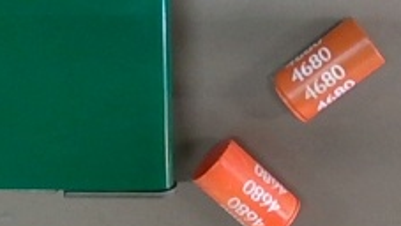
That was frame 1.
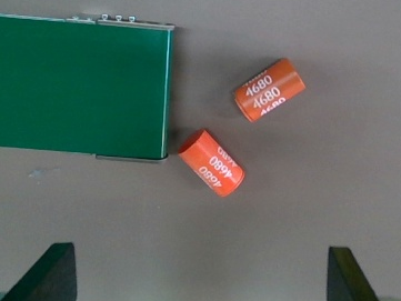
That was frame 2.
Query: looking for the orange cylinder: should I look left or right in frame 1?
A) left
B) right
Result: B)
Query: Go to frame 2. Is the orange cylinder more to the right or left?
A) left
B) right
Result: B)
